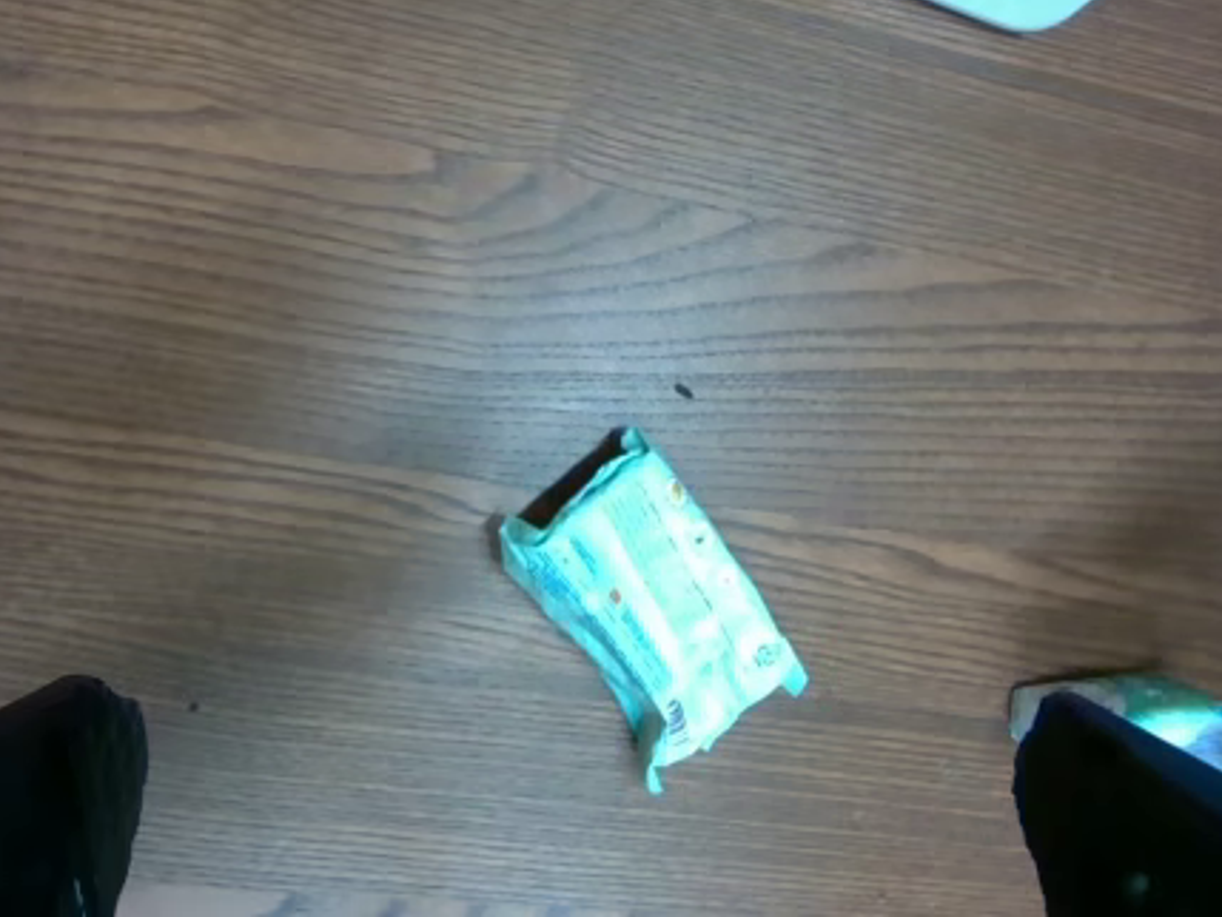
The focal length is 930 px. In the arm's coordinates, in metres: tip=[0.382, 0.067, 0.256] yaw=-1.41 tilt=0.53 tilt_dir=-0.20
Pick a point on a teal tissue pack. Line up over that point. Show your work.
Teal tissue pack: pixel (616, 556)
Where the gripper would land: (431, 519)
Error right in the picture ≈ 0.065 m
Error up in the picture ≈ -0.012 m
Picture right, in the arm's axes = (cos(yaw), sin(yaw)) = (cos(-1.41), sin(-1.41)) = (0.160, -0.987)
Picture up, in the arm's axes = (-sin(yaw), cos(yaw)) = (0.987, 0.160)
Move = error right × picture right + error up × picture up = 0.065 × (0.160, -0.987) + (-0.012) × (0.987, 0.160) = (-0.001, -0.066) m
Target = tip + move = (0.382, 0.067) + (-0.001, -0.066) = (0.381, 0.001) m
Length of the move = √((-0.001)² + (-0.066)²) = 0.066 m
Lined up before the move (within 0.02 m)? 0.066 ≥ 0.02, so no
